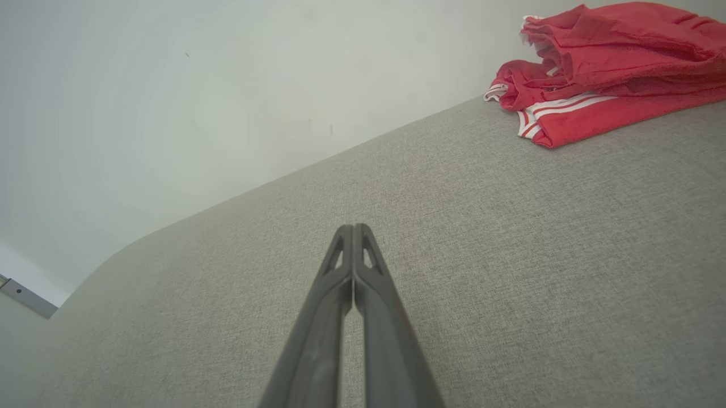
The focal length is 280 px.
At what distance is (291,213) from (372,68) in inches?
14.79

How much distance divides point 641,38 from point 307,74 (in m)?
0.50

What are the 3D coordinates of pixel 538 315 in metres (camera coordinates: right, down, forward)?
(0.096, 0.049, 0.151)

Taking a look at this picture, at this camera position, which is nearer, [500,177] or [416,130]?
[500,177]

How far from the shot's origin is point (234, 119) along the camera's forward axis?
597mm

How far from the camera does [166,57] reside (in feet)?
1.73

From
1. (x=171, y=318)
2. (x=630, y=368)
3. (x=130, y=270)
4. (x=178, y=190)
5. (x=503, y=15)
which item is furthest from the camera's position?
(x=178, y=190)

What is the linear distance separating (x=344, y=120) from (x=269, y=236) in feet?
1.26

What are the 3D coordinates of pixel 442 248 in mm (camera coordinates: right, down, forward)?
(58, 17, 206)

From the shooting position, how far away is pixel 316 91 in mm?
565

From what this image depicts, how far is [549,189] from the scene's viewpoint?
8.21 inches

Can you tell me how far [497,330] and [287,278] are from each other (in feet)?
0.55

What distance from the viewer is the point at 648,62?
0.21 m

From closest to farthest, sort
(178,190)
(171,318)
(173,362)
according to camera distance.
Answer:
(173,362)
(171,318)
(178,190)

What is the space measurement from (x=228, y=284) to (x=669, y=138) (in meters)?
0.39

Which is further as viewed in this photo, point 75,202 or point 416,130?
point 75,202

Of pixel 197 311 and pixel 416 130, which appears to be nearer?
pixel 197 311

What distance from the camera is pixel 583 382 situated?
12.5cm

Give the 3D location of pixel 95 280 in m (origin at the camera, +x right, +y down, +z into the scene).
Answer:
(-0.425, 0.086, 0.422)

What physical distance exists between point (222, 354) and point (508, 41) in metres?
0.66

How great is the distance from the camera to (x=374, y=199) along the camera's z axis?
0.28m

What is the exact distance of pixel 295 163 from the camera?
2.145 ft

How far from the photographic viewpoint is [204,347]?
8.74 inches
